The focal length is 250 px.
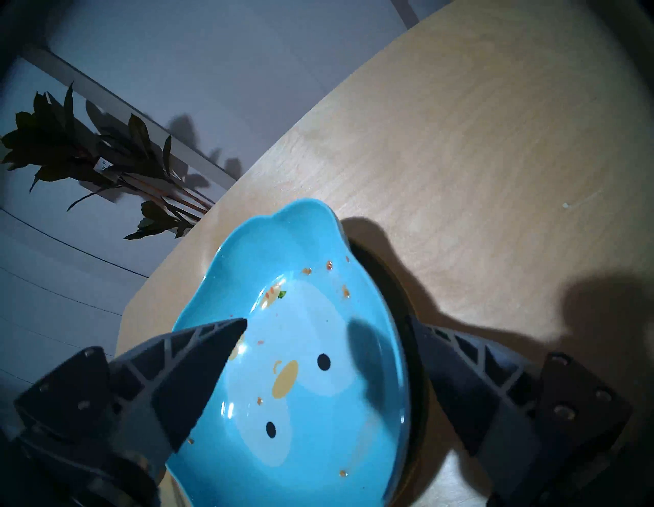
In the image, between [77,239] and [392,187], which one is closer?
[392,187]

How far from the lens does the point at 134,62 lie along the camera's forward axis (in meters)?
0.98

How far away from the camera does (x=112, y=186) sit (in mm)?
1100

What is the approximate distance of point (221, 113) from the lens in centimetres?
130.9

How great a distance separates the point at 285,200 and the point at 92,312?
264.3cm

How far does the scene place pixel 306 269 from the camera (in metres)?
0.21

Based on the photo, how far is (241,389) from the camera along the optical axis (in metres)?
0.21

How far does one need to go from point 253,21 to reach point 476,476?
5.169 feet

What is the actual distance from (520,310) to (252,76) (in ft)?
5.02

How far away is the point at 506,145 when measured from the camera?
14.8cm

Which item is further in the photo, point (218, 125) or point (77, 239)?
point (77, 239)

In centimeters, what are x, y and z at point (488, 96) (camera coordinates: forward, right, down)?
(16.9, 13.0, -12.2)

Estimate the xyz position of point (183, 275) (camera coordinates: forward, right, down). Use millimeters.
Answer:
(397, -233, 39)

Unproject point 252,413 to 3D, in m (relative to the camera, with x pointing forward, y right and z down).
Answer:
(0.193, -0.059, 0.134)

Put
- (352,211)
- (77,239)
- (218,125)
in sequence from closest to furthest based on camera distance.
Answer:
1. (352,211)
2. (218,125)
3. (77,239)

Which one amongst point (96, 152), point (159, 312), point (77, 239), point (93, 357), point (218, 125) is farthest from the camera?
point (77, 239)

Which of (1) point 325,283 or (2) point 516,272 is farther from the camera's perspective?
(1) point 325,283

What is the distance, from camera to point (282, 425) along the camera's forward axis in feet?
0.56

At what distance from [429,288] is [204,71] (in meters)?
1.52

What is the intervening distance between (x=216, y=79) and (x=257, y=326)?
56.86 inches

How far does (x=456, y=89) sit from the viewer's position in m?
0.19

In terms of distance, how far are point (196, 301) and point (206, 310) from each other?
1.4 centimetres

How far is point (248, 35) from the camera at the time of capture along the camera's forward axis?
1053 mm
